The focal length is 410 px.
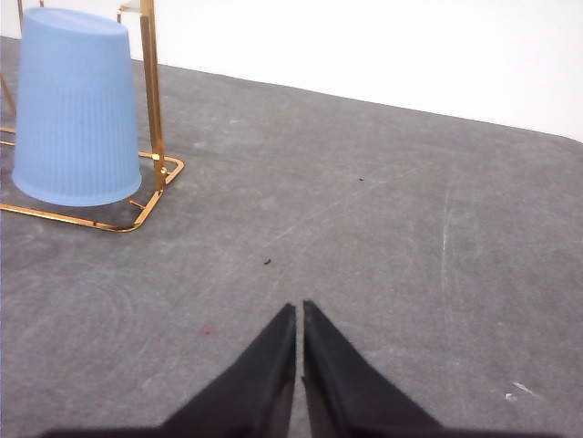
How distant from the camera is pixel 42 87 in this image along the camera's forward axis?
0.238 meters

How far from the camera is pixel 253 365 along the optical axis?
0.086 metres

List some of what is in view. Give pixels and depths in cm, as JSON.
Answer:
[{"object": "rack", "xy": [150, 83], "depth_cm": 30.9}]

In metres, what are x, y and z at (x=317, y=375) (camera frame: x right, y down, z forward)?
(0.004, 0.034, 0.088)

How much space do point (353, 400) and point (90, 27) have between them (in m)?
0.256

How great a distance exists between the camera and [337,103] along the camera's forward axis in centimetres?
65.7

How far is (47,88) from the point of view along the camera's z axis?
0.238 m

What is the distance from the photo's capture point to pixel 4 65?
585mm

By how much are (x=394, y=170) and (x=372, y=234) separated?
14.4cm

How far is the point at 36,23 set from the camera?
0.227 meters

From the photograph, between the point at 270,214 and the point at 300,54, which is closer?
the point at 270,214

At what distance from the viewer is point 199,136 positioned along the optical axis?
48.2 centimetres

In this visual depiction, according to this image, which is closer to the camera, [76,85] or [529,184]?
[76,85]

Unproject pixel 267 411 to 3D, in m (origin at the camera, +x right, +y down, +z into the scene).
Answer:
(-0.005, 0.033, 0.071)

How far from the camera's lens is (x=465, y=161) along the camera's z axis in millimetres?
533

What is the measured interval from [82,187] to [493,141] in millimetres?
549

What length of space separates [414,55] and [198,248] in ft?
1.630

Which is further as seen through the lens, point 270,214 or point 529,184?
point 529,184
